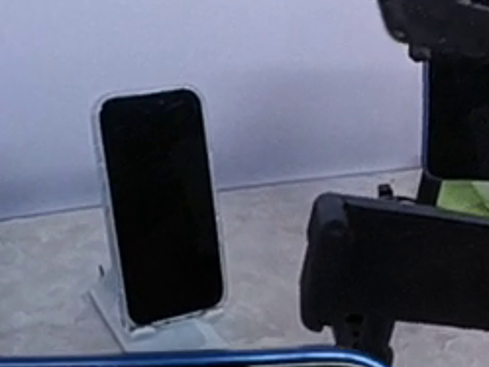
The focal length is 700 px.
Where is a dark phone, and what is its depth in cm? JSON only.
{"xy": [154, 138], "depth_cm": 42.8}
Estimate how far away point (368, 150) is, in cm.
75.1
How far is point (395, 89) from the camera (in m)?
0.717
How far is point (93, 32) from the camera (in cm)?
58.7
